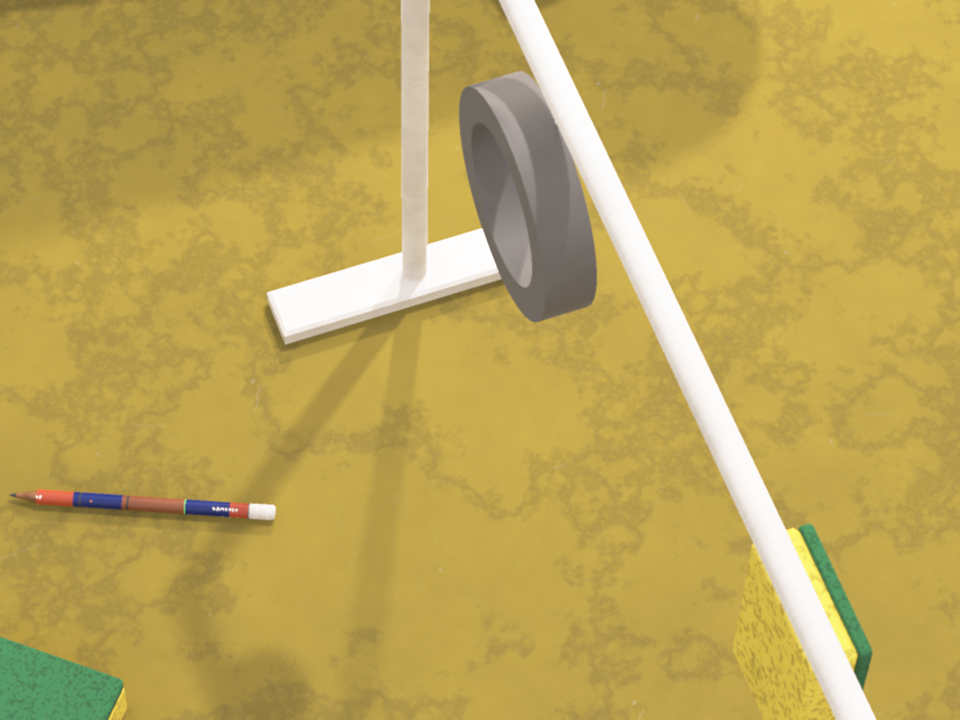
Q1. Depth to the pen at (149, 504), please.
Options: 12.3 feet | 25.5 feet | 5.9 feet | 52.9 feet
A1. 5.9 feet

Q2. Now determine: the spot at pixel (446, 282) or the sponge at (779, 644), which is farther from the camera?
Options: the sponge at (779, 644) | the spot at pixel (446, 282)
A2. the spot at pixel (446, 282)

Q3. what is distance between the spot at pixel (446, 282) and the pen at (149, 504)
Options: 1.4 feet | 1.0 feet | 0.7 feet
A3. 0.7 feet

Q4. How far is the spot at pixel (375, 399) from me, looking through this camera?
Options: 6.1 feet | 2.2 feet | 10.0 feet | 3.7 feet
A4. 6.1 feet

Q5. How far off is the spot at pixel (123, 84) from whoever took this picture?
Options: 2.1 feet | 6.4 feet | 3.7 feet | 11.2 feet
A5. 6.4 feet

Q6. The spot at pixel (659, 272) is how far from the camera?
Options: 2.1 feet | 4.6 feet | 9.9 feet | 1.0 feet
A6. 4.6 feet

Q7. What's the depth to the spot at pixel (866, 654)?
Options: 4.4 feet | 9.5 feet | 13.9 feet | 6.4 feet
A7. 4.4 feet

Q8. If I'm looking through this camera, how far away is the spot at pixel (405, 254)?
Options: 8.9 feet | 4.2 feet | 2.9 feet | 6.1 feet
A8. 6.1 feet

